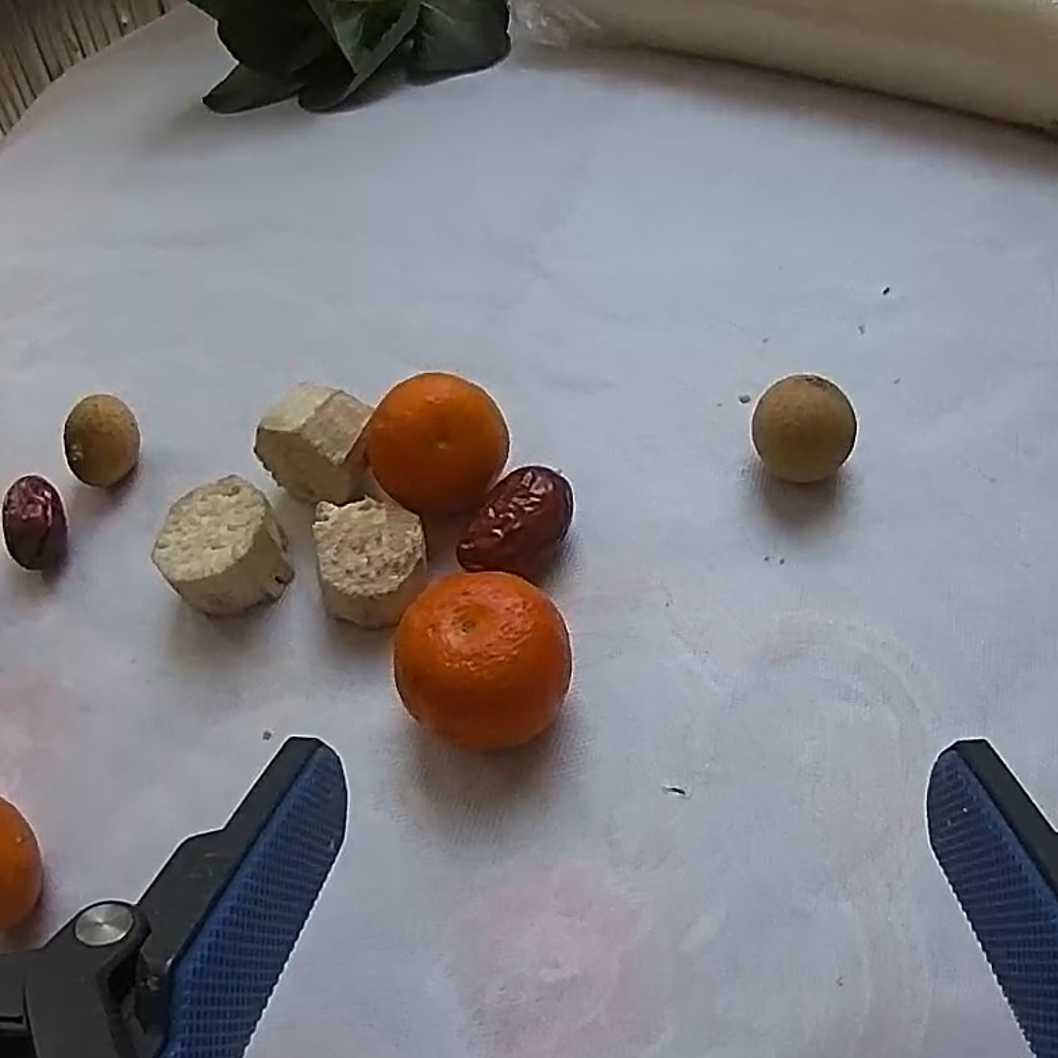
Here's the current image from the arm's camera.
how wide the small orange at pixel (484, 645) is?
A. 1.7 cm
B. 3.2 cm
B

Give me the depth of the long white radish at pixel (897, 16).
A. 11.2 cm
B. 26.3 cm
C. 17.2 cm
B

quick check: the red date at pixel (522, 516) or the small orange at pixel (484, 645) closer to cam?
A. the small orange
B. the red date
A

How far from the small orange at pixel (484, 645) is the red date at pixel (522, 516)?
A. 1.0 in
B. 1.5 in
B

